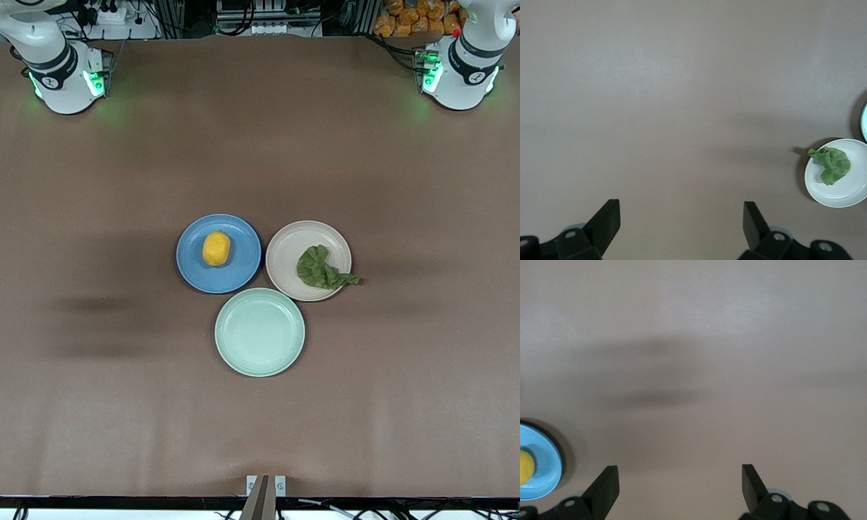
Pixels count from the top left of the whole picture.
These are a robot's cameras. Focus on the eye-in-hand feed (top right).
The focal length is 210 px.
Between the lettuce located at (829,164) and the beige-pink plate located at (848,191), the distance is 4.8 inches.
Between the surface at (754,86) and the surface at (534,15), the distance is 23.7 inches.
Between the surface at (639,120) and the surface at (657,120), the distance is 2.0 inches.
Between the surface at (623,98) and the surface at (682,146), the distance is 8.2 inches.
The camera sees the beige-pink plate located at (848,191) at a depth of 23.1 inches.
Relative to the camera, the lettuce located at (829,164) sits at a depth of 21.5 inches.
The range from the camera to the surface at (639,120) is 23.0 inches.
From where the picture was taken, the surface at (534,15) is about 21.4 inches away.
